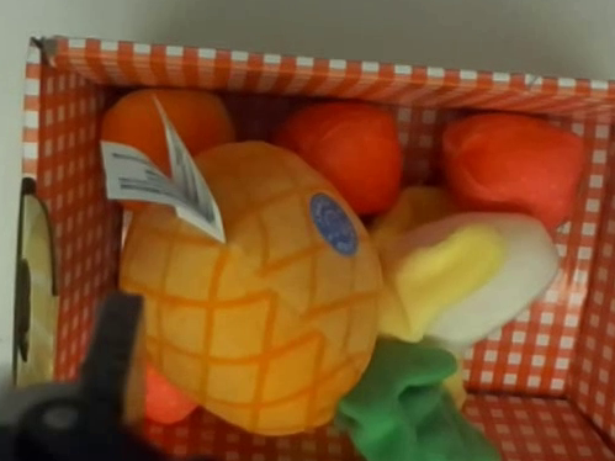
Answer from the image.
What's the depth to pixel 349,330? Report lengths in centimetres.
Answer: Maybe 29.4 cm.
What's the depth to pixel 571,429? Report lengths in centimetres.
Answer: Maybe 41.4 cm.
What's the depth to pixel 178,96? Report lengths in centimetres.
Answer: Maybe 34.1 cm.
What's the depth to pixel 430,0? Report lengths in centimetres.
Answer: Maybe 38.8 cm.
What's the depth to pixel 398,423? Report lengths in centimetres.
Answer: Maybe 31.9 cm.
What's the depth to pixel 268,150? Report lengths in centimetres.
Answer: Maybe 30.6 cm.
